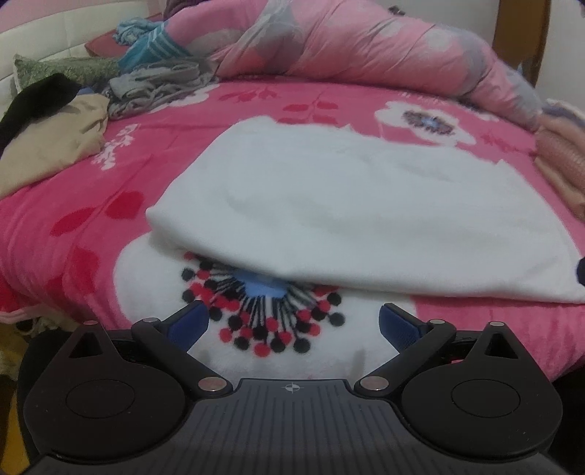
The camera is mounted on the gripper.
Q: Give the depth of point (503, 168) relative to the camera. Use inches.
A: 14 in
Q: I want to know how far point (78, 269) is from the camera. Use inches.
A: 7 in
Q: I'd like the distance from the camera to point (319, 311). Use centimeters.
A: 18 cm
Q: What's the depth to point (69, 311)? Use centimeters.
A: 19 cm
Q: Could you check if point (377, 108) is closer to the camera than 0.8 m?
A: Yes
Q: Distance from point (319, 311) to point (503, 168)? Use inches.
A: 16 in
